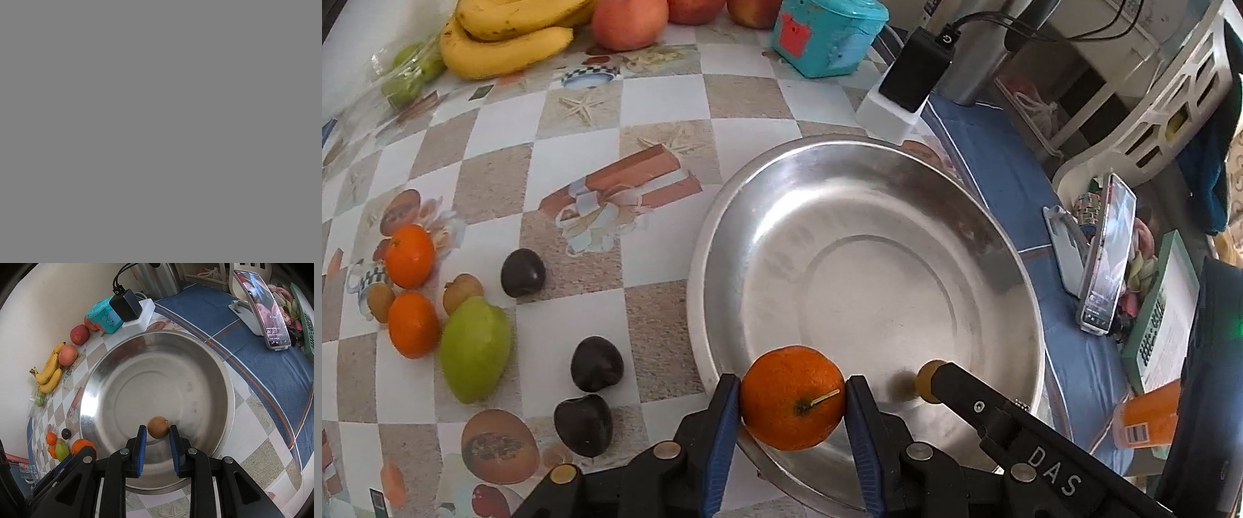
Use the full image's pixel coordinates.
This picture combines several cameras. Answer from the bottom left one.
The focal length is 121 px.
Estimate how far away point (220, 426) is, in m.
0.11
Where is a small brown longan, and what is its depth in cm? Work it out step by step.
Position in the image: (158, 427)
Opposite edges: (158, 416), (158, 439)
Apparent span = 439 - 416 = 23 px
Physical span ≈ 2.5 cm
Distance from the camera = focal length × physical span / apparent span = 121 × 2.5 / 23 = 13.2 cm
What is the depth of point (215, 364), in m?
0.12
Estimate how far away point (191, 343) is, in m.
0.15
